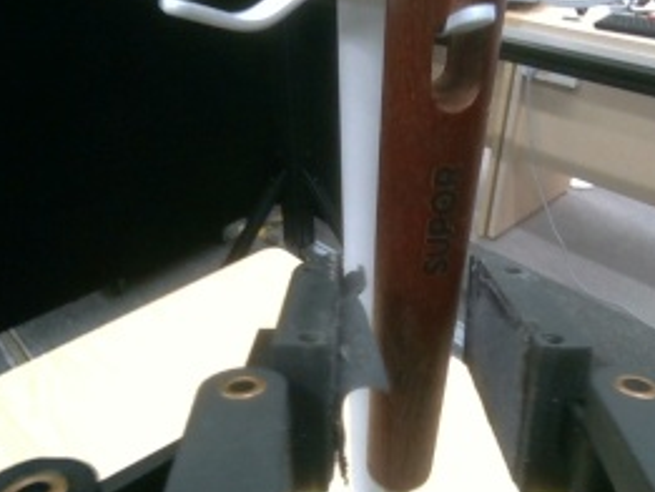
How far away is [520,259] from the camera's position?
6.085 feet

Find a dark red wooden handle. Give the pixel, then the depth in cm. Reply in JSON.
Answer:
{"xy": [437, 212], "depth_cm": 9.1}

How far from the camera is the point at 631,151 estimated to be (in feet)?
4.880

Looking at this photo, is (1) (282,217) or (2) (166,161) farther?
(1) (282,217)

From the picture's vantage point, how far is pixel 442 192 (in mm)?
90

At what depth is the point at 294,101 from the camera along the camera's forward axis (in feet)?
5.015

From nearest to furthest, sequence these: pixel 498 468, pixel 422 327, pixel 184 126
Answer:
1. pixel 422 327
2. pixel 498 468
3. pixel 184 126

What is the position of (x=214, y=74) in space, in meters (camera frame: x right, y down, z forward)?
(-0.287, -0.439, 1.422)

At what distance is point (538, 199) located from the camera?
80.73 inches

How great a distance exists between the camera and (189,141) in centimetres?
146.2

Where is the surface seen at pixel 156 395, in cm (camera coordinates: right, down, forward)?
(-17.1, 15.1, 55.5)

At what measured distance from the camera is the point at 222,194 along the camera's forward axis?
5.317ft

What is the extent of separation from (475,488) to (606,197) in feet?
6.808

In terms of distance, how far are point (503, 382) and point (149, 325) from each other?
612 mm

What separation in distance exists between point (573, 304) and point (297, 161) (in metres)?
0.954

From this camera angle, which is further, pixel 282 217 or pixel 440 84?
pixel 282 217

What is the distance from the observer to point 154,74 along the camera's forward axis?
131.5 cm

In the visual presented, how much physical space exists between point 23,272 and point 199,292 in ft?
2.738
